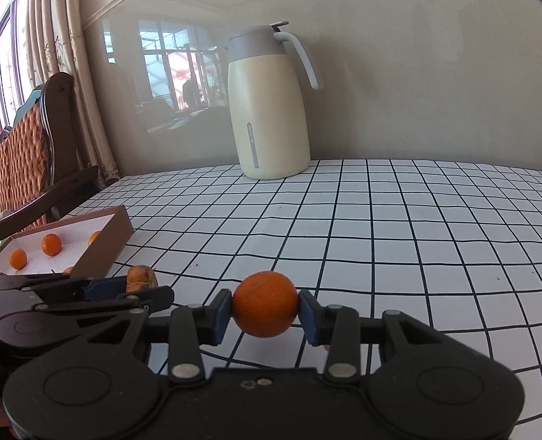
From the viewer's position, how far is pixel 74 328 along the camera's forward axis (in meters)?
0.09

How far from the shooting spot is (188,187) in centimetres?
50.5

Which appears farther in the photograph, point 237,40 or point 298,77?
point 298,77

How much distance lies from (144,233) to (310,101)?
15.53 inches

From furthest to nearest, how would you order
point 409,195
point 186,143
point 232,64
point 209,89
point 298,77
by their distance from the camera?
point 186,143, point 209,89, point 298,77, point 232,64, point 409,195

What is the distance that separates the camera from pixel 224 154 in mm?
613

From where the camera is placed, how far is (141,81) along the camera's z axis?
0.58 meters

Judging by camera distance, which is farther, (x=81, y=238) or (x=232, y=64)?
(x=232, y=64)

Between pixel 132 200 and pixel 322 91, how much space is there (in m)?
0.44

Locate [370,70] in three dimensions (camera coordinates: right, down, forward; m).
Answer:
(0.191, -0.289, 0.430)

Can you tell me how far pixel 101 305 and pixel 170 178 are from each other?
503 mm

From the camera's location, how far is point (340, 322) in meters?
0.08

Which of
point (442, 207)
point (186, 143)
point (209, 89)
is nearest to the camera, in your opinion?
point (442, 207)

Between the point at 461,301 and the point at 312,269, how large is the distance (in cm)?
13.9

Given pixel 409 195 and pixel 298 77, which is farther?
pixel 298 77

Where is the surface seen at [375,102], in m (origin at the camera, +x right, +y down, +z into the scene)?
(0.204, -0.231, 0.458)

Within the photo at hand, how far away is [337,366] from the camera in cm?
5.7

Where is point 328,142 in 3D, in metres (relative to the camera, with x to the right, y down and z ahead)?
(0.119, -0.161, 0.527)

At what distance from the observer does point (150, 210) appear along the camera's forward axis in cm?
43.3

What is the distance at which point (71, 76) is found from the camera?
55.6 cm

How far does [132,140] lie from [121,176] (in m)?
0.14

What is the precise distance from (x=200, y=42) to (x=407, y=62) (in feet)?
1.45

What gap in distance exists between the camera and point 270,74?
0.38 m
